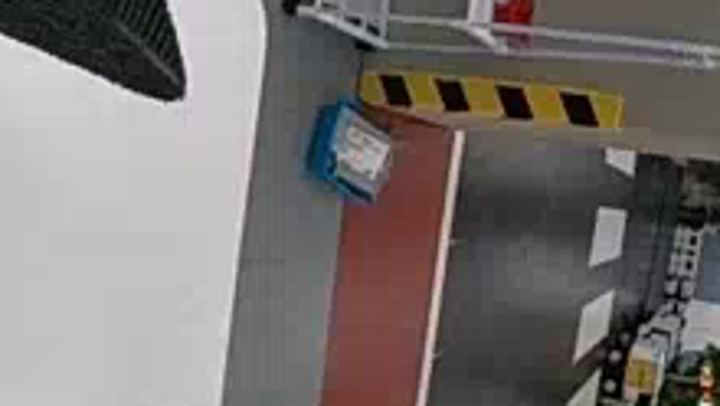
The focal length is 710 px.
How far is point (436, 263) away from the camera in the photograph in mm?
3082

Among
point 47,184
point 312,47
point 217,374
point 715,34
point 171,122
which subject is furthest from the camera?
point 312,47

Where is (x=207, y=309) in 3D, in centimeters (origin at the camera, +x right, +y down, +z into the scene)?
(-9.9, 7.2, 48.6)

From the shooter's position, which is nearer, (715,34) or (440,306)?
(715,34)

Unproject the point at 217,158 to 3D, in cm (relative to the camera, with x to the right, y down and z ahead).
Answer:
(-8.9, -2.7, 47.5)

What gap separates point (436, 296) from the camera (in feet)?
10.21

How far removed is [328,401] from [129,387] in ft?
6.78

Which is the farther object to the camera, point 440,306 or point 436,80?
point 440,306

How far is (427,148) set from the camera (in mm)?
2822

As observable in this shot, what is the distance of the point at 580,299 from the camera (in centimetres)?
620.7

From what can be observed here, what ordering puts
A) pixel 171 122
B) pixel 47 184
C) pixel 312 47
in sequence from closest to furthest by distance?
pixel 47 184
pixel 171 122
pixel 312 47

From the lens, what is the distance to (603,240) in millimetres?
6753

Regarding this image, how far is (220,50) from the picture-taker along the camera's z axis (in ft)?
1.52

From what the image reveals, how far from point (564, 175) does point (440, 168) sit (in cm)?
226.7

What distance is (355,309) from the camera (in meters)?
2.49

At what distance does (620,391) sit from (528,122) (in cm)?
709.4

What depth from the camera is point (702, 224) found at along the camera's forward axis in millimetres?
12925

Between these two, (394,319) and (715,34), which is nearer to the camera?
(715,34)

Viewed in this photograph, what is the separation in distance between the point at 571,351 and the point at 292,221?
4805 millimetres

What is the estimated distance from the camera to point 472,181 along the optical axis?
3332 mm

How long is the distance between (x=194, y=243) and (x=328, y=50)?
5.437 feet

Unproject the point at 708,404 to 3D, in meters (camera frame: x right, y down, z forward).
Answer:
(4.248, 2.451, 8.019)

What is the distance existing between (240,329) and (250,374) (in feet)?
0.50
